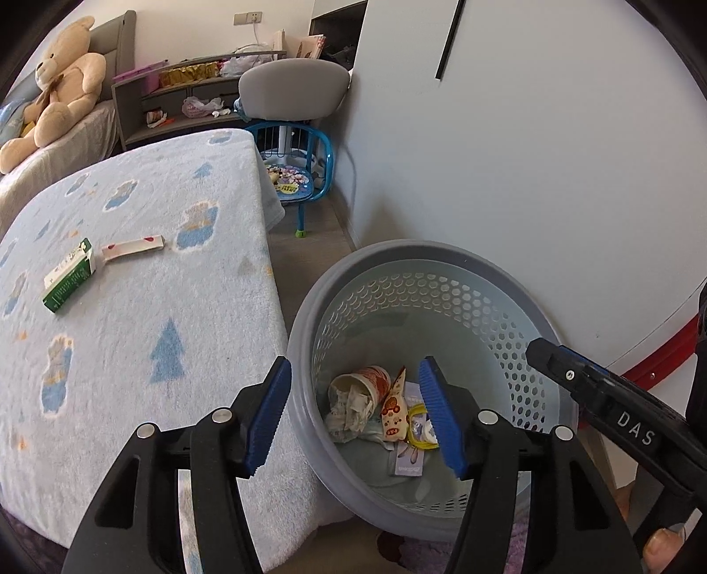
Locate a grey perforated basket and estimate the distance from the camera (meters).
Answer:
(309, 336), 0.174 meters

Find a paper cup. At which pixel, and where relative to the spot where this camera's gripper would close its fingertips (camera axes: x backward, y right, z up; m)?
(369, 382), offset (-0.213, 0.019, -0.071)

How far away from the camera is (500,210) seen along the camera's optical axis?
338mm

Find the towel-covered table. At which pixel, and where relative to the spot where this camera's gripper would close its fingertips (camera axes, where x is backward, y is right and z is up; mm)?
(155, 353), offset (-40, -159, -7)

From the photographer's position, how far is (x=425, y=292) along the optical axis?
30.7 cm

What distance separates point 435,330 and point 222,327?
0.257 metres

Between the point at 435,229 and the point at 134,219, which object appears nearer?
the point at 134,219

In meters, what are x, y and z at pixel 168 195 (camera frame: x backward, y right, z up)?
(-0.290, -0.257, 0.146)

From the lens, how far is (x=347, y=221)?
0.959 metres

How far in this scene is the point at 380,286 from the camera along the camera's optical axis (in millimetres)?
277

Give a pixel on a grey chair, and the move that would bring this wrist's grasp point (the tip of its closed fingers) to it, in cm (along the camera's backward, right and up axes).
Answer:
(292,86), offset (-49.3, -19.2, 69.2)

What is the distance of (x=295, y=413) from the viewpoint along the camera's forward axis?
147mm

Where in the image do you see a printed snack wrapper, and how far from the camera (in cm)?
(393,413), 35.7 cm

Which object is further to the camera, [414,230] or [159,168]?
[414,230]

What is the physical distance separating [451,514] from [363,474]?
0.232 meters

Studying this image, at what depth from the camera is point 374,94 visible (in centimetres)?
58.8

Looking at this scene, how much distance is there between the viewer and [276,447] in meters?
0.153

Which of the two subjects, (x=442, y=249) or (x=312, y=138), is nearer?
(x=442, y=249)

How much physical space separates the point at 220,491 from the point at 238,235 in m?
0.260

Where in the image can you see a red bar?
(654, 371)

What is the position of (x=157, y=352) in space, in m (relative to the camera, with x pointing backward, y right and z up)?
(-0.172, -0.157, -0.040)

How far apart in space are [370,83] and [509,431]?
2.774 feet

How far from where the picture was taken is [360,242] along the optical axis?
34.67 inches
